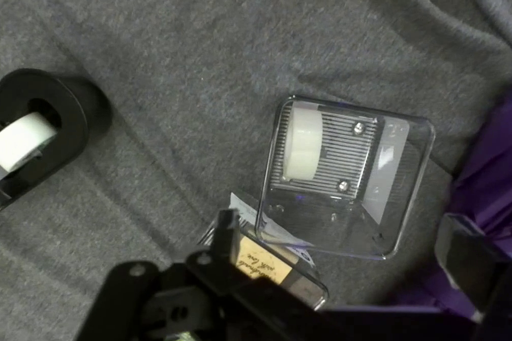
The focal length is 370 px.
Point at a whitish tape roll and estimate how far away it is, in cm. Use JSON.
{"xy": [303, 148], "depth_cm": 25.9}
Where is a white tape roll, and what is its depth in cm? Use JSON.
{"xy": [13, 146], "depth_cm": 25.5}
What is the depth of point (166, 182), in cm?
31.9
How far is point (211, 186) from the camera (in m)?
0.319
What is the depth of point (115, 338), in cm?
8.2
